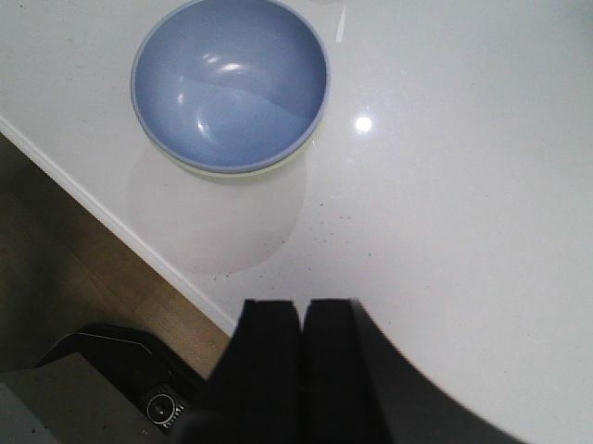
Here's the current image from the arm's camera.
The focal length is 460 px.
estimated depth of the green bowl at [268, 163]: 291 millimetres
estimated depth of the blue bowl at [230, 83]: 368 millimetres
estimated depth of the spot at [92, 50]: 400 millimetres
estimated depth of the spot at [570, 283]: 339 millimetres
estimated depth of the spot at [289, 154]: 294 millimetres
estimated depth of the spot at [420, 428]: 68 millimetres
